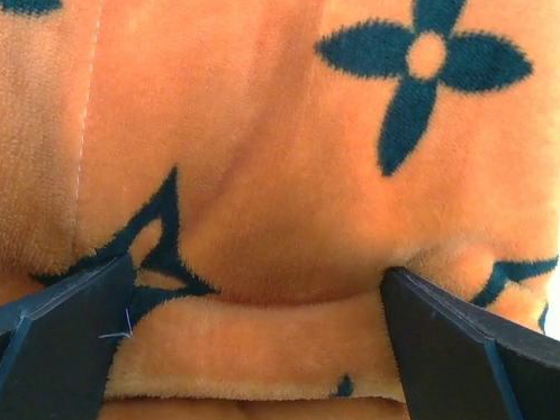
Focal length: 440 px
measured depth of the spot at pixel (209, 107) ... 4.7 inches.
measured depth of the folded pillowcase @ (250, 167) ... 4.9 inches.
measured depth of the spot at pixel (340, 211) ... 4.9 inches.
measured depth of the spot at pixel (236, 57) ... 4.7 inches.
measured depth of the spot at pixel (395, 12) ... 4.7 inches.
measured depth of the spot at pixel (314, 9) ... 4.7 inches.
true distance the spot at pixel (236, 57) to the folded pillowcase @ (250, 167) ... 1.2 inches.
